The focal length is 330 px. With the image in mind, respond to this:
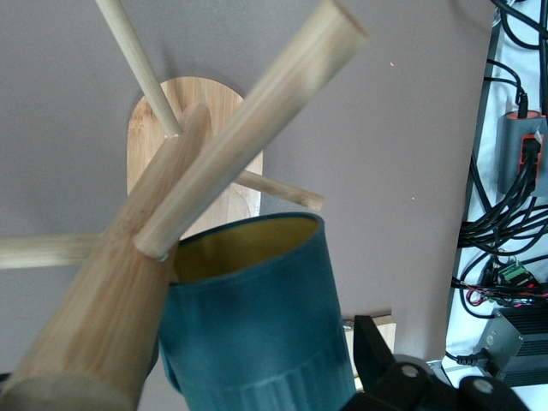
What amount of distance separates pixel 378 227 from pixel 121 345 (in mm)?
368

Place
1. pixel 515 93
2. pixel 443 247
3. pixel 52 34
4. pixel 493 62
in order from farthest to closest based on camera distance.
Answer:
pixel 443 247 → pixel 515 93 → pixel 493 62 → pixel 52 34

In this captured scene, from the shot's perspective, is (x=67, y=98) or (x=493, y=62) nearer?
(x=67, y=98)

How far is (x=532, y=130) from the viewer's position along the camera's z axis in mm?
345

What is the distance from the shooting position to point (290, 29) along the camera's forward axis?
293mm

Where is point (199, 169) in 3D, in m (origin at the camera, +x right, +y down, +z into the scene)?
(-0.020, -0.010, 0.086)

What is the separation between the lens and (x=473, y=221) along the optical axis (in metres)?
0.420

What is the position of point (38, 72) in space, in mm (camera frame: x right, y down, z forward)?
(-206, -118, 284)

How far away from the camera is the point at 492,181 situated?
0.399 meters

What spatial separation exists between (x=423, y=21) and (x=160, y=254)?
0.326 m

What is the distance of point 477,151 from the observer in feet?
1.250

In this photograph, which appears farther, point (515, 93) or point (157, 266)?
point (515, 93)

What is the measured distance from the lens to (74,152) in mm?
318

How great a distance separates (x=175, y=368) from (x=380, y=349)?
0.076 meters

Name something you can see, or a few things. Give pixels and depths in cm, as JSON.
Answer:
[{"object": "peg", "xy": [256, 128], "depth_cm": 7.5}]

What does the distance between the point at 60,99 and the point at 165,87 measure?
9.6 cm

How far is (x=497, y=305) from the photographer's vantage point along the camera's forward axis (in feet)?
1.691

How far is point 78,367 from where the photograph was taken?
63 millimetres
